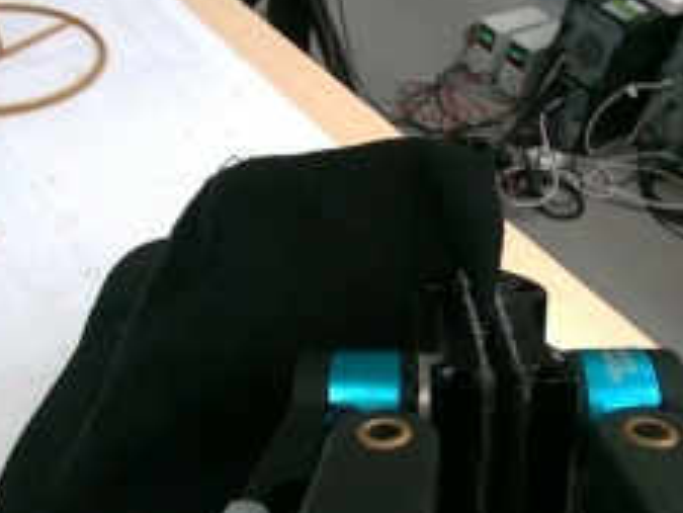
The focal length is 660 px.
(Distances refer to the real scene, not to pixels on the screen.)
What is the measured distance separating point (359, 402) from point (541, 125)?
5.424 ft

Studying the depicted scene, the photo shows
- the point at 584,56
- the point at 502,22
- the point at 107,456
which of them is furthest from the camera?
the point at 502,22

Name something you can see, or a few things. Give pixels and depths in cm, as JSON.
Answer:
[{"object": "black cloth", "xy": [265, 305], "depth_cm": 13.2}]

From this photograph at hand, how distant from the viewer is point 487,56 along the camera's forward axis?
1799mm

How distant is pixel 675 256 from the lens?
143.4cm

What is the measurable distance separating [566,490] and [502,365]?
0.058ft

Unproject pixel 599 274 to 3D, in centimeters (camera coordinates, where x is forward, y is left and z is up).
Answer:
(138.1, -55.9, -3.9)

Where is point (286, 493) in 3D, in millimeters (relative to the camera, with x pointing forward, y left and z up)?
(72, 6, -26)

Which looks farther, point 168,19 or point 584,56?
point 584,56

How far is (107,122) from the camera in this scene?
52.3cm

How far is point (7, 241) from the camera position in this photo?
1.424ft

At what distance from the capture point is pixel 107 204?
464mm

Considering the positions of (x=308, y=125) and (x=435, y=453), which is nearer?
(x=435, y=453)

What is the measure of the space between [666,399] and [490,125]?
1.670m

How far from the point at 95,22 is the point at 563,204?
1.167 metres

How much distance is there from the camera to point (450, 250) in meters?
0.128

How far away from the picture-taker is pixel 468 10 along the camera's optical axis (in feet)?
7.055

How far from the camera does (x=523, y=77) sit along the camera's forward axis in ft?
5.667
